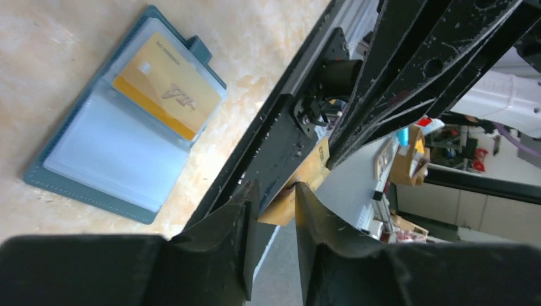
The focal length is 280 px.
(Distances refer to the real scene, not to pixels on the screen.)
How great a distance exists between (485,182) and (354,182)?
4.643 m

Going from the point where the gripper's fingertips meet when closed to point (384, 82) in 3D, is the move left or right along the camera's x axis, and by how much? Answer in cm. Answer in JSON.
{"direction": "right", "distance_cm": 6.0}

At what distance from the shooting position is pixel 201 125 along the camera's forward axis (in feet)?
0.876

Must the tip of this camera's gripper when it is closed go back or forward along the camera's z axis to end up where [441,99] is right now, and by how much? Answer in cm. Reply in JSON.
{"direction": "forward", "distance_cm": 2.5}

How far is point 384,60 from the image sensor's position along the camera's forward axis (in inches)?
5.76

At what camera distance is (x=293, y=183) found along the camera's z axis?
0.156m

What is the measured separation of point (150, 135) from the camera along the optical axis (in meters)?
0.229

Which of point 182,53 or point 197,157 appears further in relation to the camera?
point 197,157

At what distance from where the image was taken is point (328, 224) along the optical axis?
8.6 centimetres

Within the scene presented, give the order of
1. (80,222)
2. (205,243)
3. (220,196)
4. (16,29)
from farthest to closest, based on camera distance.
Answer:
(220,196), (80,222), (16,29), (205,243)

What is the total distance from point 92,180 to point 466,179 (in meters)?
5.197

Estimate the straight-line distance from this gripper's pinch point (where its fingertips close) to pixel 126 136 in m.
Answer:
0.136

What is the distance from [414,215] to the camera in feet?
15.210

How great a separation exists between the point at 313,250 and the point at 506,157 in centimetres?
557.0

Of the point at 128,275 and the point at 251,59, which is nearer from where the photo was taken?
the point at 128,275

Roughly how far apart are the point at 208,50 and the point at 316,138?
251 millimetres

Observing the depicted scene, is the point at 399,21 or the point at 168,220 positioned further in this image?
the point at 168,220

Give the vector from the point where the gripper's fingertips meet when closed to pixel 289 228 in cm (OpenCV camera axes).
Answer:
(2.3, 10.4, 30.2)

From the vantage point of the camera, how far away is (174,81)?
0.233 meters

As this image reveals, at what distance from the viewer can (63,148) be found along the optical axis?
18.2 centimetres

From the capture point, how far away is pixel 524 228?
380.0cm

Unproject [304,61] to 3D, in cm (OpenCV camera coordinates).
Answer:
(4.5, -13.9, 41.8)

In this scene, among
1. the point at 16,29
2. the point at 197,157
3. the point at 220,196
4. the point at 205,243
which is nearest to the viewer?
the point at 205,243

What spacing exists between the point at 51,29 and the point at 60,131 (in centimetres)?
6.5

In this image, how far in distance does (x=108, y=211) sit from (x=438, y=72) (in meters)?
0.245

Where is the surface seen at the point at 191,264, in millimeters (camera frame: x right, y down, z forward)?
(-14, 18, 45)

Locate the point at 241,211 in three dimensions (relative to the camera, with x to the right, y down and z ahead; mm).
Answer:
(-12, 21, 99)
